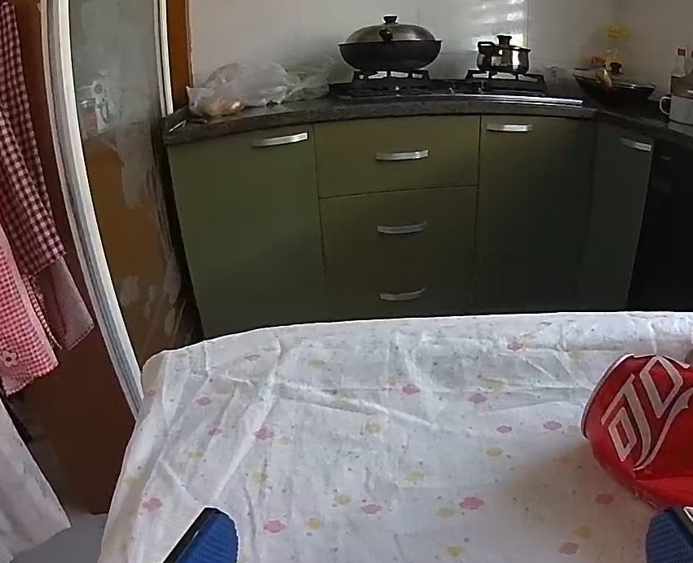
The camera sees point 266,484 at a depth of 0.24 m.
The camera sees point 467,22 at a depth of 1.69 m.
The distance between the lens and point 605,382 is 0.23 m.
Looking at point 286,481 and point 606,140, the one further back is point 606,140.
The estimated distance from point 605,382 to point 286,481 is 0.17 m.
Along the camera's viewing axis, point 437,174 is 1.41 m out.
